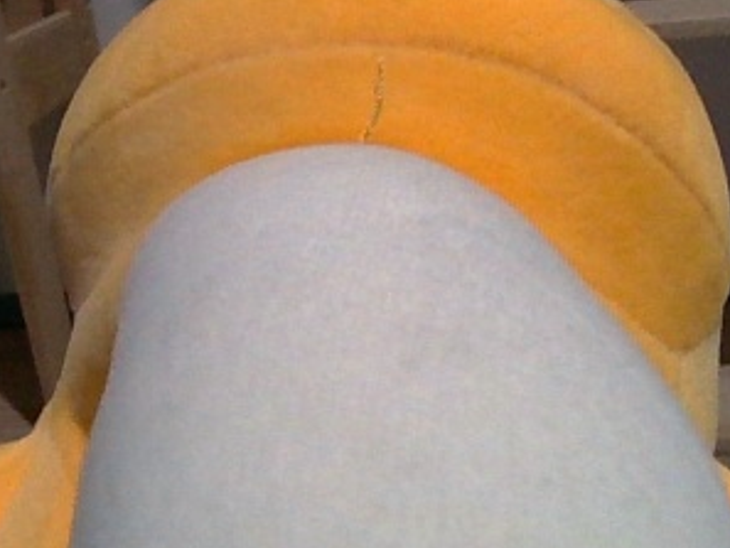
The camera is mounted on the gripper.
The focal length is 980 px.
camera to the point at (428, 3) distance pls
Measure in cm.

About 10 centimeters.

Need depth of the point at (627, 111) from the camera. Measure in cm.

About 10 centimeters.

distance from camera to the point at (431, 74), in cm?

About 10 centimeters.

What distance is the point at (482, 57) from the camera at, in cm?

About 10 centimeters.

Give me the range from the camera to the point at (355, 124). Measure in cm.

About 10 centimeters.

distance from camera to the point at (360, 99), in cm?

About 10 centimeters.

